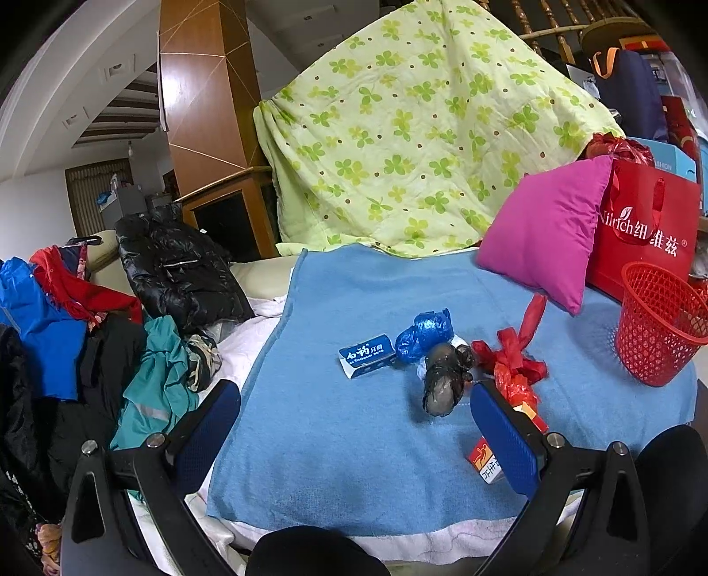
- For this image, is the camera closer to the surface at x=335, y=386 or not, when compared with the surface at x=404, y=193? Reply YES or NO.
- YES
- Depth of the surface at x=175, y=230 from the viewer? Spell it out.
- Thirty-three inches
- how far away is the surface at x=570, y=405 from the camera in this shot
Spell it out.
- Eleven inches
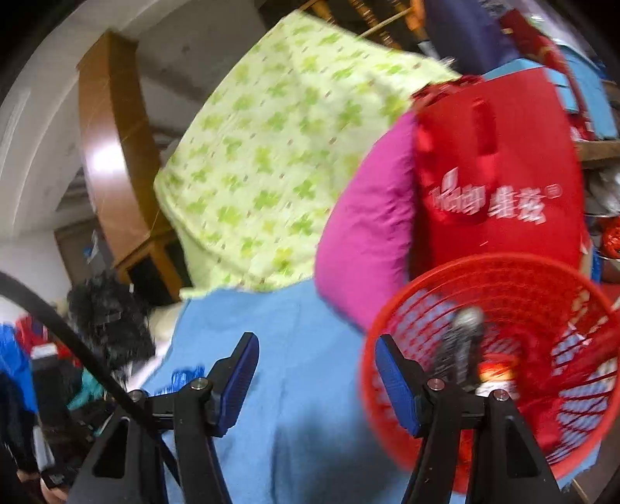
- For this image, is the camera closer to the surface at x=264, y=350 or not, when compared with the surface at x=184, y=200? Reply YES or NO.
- YES
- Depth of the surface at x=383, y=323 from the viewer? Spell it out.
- Eight inches
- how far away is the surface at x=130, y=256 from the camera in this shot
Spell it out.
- Forty inches
